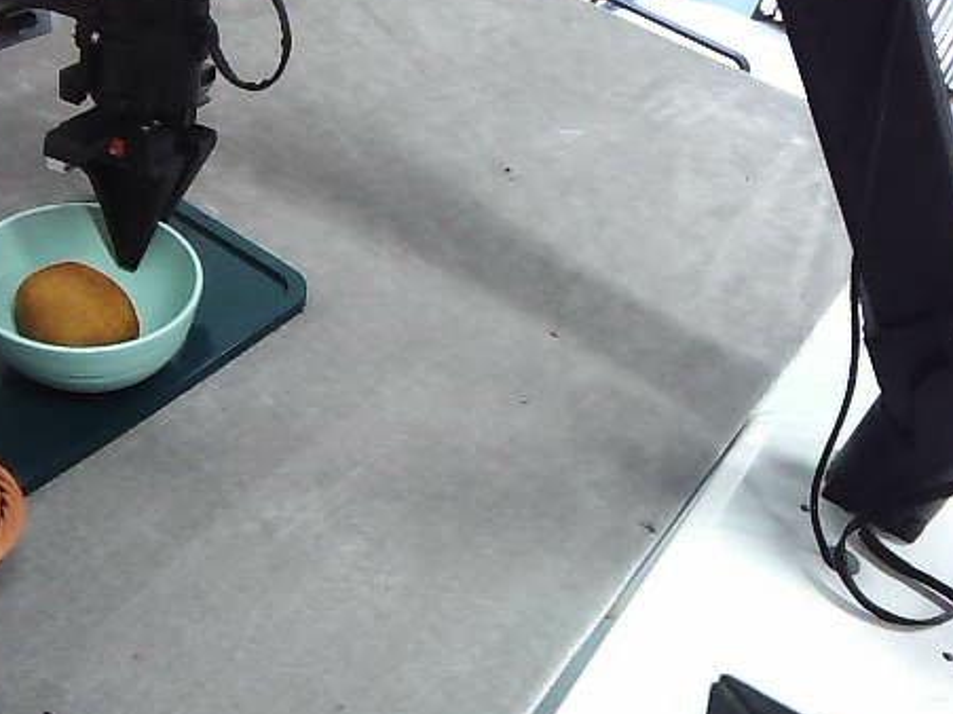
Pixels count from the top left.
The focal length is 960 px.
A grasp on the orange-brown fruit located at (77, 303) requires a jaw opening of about 60 mm.
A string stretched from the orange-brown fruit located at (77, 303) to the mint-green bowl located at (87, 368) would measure 39 mm.
